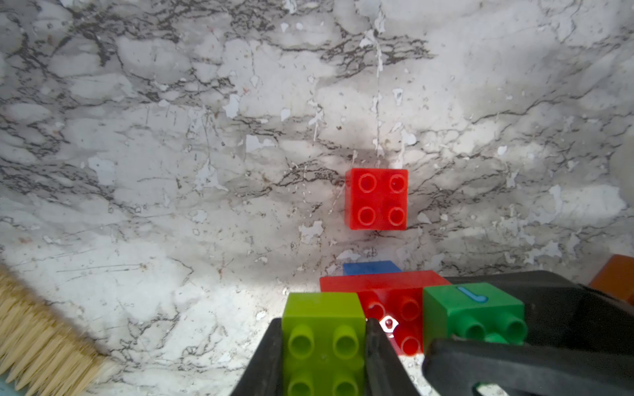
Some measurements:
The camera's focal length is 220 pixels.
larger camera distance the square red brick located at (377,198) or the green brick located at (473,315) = square red brick
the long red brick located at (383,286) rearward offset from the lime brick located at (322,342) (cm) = 3
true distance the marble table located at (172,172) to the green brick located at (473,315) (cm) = 16
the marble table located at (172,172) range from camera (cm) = 13
